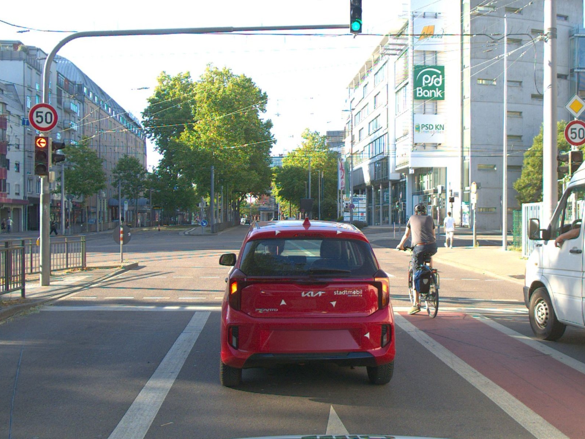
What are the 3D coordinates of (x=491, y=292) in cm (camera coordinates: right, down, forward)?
(432, 151, 1266)

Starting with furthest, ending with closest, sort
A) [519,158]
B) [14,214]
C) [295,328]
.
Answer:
[14,214], [519,158], [295,328]

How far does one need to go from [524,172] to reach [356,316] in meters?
57.1

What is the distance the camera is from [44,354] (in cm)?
677

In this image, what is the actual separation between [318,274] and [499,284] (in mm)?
10399

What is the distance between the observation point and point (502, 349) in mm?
6903

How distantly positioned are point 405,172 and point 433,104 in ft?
37.3

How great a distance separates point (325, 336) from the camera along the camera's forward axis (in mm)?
5062

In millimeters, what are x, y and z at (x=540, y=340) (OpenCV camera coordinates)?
(3241, 1514, 7603)

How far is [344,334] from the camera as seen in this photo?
5.05 metres

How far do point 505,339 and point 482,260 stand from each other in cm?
1372

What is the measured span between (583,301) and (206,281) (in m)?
9.37

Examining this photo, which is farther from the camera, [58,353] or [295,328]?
[58,353]

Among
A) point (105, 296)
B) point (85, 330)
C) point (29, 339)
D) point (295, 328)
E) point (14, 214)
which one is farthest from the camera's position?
point (14, 214)

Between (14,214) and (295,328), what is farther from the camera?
(14,214)

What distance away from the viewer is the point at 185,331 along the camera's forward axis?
8037mm

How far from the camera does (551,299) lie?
773cm

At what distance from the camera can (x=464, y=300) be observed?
11.4 m

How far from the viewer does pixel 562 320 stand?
7496mm

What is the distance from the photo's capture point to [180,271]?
16943 mm

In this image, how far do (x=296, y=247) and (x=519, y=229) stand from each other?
2336 centimetres

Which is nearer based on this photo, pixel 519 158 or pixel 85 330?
pixel 85 330

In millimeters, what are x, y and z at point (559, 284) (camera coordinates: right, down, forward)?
(3419, 788, 7441)
